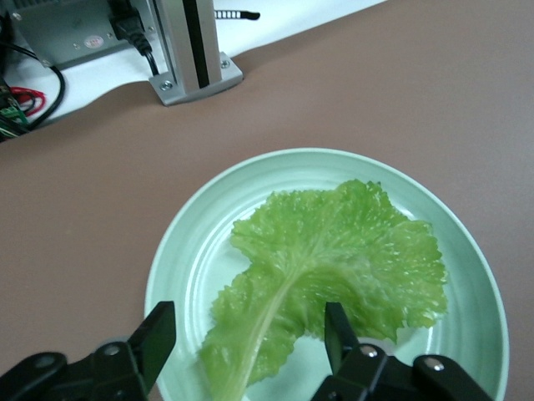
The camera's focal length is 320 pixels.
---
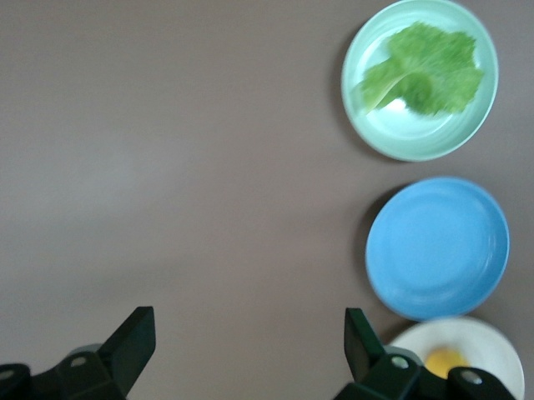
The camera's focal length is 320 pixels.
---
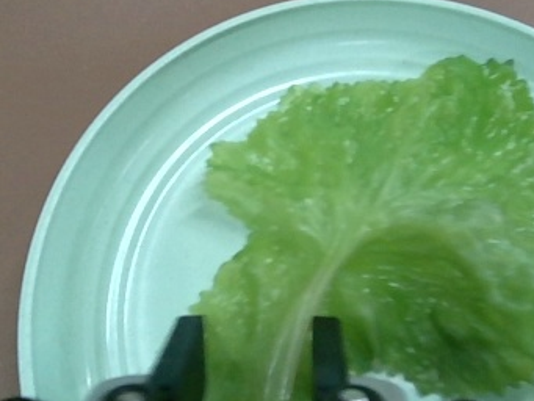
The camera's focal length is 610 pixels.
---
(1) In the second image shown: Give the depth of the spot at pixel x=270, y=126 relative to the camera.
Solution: ~431 millimetres
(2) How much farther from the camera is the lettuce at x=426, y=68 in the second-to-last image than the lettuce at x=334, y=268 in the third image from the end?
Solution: 223 millimetres
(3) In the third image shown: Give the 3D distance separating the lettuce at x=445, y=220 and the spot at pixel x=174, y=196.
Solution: ~84 millimetres
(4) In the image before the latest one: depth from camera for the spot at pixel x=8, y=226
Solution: ~435 millimetres
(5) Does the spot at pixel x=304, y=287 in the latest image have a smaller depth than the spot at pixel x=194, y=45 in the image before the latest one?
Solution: yep
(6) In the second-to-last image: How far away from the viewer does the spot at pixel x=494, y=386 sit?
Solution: ~91 millimetres
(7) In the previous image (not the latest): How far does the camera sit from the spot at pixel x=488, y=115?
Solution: ~438 millimetres
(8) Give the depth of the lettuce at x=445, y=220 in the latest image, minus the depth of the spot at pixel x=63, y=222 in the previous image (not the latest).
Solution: -274 millimetres
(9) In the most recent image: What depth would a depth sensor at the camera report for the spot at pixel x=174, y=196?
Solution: ~195 millimetres
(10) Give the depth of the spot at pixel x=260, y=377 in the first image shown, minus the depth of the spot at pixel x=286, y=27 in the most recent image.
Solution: -42 millimetres
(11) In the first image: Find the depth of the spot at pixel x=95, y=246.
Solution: ~221 millimetres
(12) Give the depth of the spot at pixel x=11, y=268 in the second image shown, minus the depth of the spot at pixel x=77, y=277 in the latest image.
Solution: 270 millimetres
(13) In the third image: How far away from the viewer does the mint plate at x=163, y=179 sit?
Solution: ~195 millimetres
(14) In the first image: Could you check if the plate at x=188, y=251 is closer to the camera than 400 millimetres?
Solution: yep
